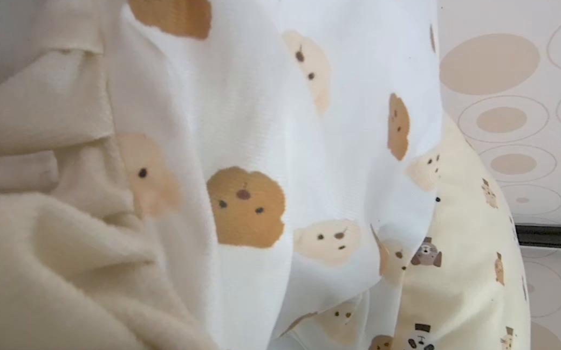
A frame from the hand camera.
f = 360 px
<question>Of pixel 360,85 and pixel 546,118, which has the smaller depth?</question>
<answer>Pixel 360,85</answer>
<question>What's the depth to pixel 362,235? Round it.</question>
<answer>22 cm</answer>
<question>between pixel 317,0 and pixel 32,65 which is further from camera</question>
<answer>Pixel 317,0</answer>
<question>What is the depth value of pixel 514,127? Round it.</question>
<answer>66 cm</answer>
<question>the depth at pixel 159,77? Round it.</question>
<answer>11 cm</answer>
